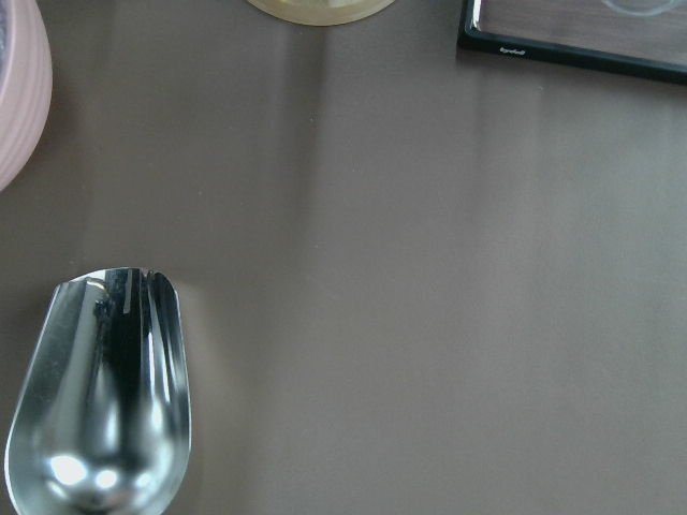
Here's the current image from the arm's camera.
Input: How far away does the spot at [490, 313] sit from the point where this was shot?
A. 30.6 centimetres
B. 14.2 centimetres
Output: A
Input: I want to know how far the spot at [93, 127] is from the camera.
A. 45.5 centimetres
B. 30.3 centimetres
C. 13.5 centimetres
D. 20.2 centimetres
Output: B
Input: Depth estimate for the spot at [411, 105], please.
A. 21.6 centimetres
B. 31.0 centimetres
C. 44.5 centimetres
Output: B
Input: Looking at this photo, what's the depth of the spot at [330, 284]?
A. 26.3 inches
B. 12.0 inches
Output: B
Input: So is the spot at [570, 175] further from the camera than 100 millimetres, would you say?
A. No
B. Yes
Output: B
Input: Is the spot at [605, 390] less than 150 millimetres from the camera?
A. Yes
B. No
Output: B
